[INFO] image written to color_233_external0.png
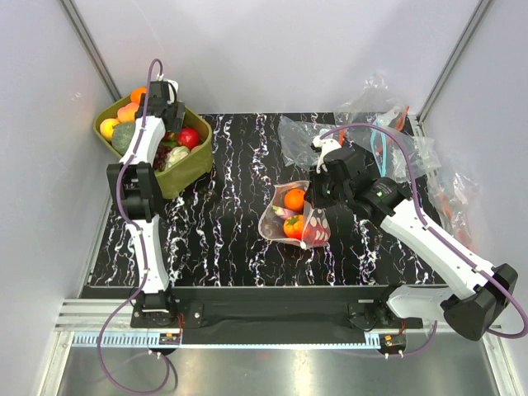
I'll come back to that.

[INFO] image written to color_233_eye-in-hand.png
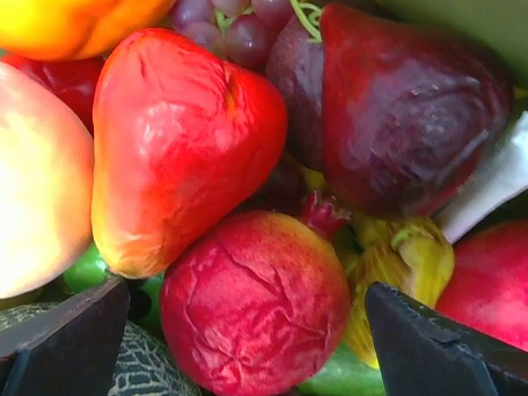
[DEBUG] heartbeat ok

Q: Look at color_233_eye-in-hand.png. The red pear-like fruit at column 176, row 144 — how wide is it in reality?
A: 4.8 centimetres
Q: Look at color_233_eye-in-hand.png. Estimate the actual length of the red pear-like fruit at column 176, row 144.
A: 6.9 centimetres
